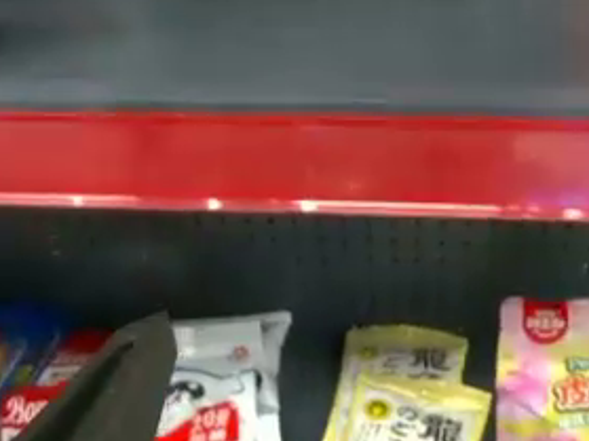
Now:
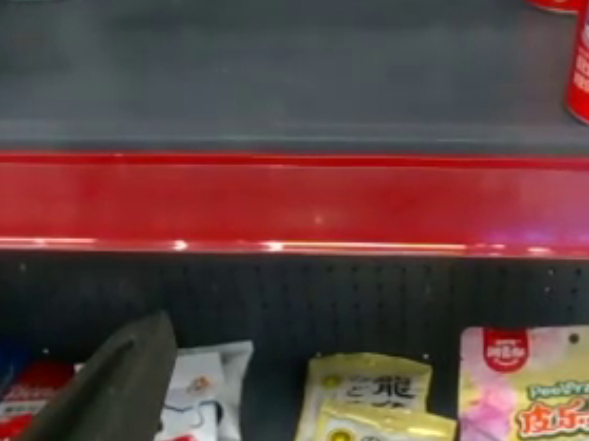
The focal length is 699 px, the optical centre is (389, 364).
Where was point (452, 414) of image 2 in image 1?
[489, 385]
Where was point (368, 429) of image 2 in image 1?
[404, 399]
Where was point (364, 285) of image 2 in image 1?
[402, 257]
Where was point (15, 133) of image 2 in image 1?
[76, 95]
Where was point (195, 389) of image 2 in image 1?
[235, 357]
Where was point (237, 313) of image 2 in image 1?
[276, 283]
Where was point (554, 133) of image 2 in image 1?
out of view
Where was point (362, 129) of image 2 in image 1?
[411, 92]
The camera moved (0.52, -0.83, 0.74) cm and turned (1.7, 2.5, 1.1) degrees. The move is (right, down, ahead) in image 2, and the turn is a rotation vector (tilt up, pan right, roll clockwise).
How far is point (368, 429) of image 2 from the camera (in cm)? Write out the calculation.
Same point in image 1: (404, 399)
Lens distortion: small
Without the rotation = (404, 399) rotated by (-1.7, -2.5, -1.1) degrees = (374, 420)
Disparity in y = 420 − 429 = -9 px, too small to triangulate
Estimated depth ≈ 68.7 cm
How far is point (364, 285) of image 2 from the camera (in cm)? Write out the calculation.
Same point in image 1: (402, 257)
Lens distortion: small
Without the rotation = (402, 257) rotated by (-1.7, -2.5, -1.1) degrees = (370, 278)
Disparity in y = 278 − 285 = -7 px, too small to triangulate
Estimated depth ≈ 72.2 cm
